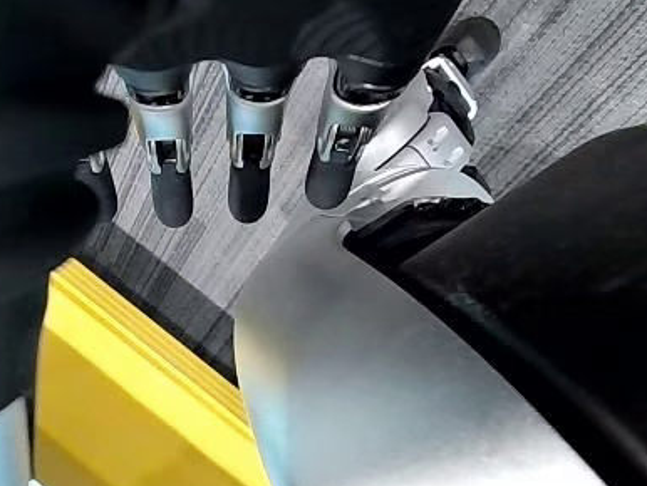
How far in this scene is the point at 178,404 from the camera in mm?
575

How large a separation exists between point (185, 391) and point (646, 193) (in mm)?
540

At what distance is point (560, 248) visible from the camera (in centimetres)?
9.7

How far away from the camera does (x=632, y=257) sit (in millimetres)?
89

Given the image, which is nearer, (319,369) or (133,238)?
(319,369)

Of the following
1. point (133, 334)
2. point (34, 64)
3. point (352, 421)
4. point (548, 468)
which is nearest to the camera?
point (34, 64)

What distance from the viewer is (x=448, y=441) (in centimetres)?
9.0

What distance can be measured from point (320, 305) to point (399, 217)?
43 millimetres

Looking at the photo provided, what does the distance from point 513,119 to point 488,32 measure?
116 millimetres

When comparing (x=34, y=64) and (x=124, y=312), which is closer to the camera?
(x=34, y=64)

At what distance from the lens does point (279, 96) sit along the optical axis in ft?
0.510

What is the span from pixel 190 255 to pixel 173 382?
21.3cm

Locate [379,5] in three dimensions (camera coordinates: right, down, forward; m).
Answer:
(0.008, -0.036, 0.087)

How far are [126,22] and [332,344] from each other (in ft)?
0.253

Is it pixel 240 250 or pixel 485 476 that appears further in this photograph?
pixel 240 250

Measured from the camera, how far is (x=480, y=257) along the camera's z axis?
10.5 centimetres

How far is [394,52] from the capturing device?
4.10 inches

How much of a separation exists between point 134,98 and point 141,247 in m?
0.628

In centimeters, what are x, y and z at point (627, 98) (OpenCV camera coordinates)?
(30.5, -14.6, 63.4)

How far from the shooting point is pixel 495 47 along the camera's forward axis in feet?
1.946

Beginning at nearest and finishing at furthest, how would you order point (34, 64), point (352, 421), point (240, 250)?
1. point (34, 64)
2. point (352, 421)
3. point (240, 250)

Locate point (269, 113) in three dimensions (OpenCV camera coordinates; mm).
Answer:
(-16, -38, 159)

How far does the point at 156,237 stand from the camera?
0.726 meters
